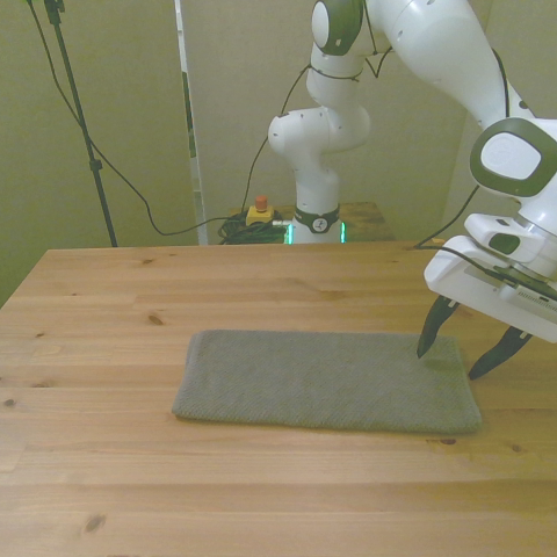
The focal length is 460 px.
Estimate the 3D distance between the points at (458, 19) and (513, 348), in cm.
44.5
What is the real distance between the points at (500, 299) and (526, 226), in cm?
9.7
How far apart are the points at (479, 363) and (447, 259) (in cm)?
18.2
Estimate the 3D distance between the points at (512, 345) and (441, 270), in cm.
15.3
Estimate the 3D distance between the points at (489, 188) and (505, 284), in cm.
12.2
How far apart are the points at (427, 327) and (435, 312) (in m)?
0.026
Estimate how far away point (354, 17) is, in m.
0.726
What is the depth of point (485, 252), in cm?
54.1
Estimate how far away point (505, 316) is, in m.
0.582
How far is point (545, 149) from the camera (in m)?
0.509
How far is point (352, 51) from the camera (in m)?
0.795
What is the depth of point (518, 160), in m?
0.528
